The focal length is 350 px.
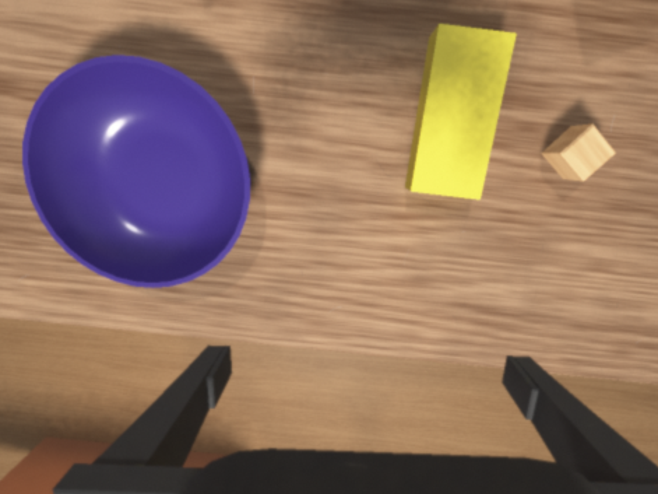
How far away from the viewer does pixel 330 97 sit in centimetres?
20.1

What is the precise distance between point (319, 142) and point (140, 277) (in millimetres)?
129

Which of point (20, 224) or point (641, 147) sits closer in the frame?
point (641, 147)

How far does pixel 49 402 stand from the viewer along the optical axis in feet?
4.614

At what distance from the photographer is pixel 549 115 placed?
198 mm

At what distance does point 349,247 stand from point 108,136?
0.154 m

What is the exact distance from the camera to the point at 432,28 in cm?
19.0

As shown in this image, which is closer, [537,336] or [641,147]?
[641,147]

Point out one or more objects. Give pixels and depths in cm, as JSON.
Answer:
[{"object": "cube", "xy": [579, 153], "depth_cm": 18.3}, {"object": "block", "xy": [458, 109], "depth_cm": 18.0}, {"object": "bowl", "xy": [136, 171], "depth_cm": 21.3}]

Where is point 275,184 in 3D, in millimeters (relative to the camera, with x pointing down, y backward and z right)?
(-38, -215, -32)

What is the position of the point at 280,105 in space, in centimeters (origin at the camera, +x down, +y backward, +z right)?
(-8.1, -20.4, -2.8)

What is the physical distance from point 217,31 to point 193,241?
11.8 centimetres

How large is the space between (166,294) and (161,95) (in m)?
0.122

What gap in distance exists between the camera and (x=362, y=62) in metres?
0.196

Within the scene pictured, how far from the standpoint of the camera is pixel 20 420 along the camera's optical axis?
1.435 meters

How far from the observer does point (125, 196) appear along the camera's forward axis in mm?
218

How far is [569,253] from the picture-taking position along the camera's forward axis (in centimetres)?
21.8

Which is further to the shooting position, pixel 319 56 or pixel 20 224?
pixel 20 224
